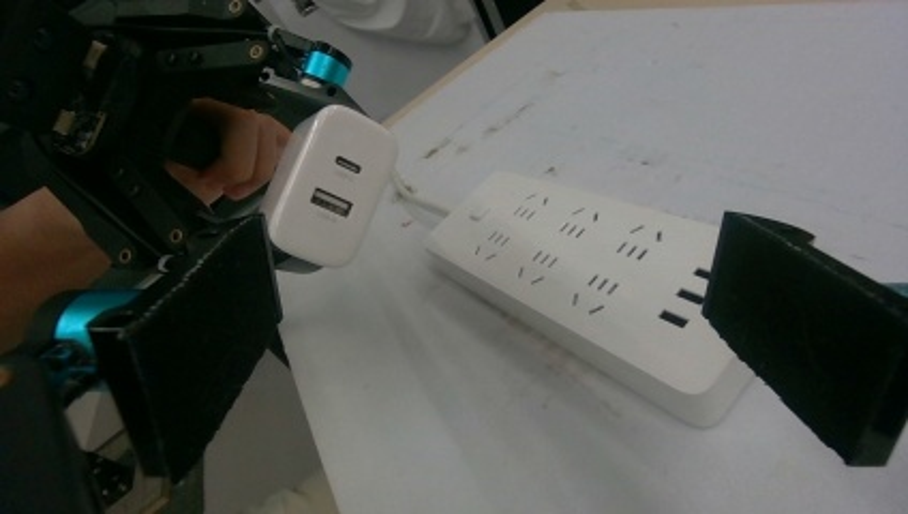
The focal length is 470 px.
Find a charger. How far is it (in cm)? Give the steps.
Position in the image: (320, 202)
Edges: (295, 257), (359, 115)
Size in the image = sqrt((359 - 295)**2 + (257 - 115)**2) = 156 px
Real size ~ 4.7 cm
Distance = focal length * real size / size in the image = 470 * 4.7 / 156 = 14.2 cm
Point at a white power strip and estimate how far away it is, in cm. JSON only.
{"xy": [587, 262], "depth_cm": 25.5}
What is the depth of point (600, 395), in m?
0.231
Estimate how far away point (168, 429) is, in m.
0.061
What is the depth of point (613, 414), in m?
0.221
